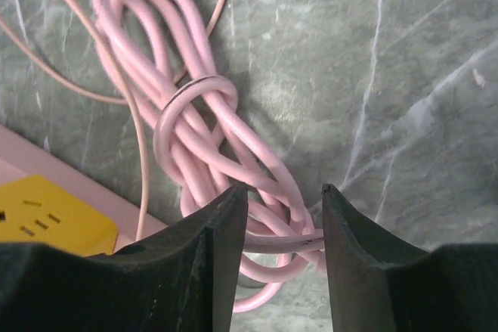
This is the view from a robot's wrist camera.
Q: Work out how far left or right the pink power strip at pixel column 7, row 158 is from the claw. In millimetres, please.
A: Left: 164 mm.
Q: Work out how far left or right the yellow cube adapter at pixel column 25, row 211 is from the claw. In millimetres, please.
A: Left: 122 mm.
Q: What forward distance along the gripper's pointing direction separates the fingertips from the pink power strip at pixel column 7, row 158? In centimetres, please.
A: Approx. 4 cm.
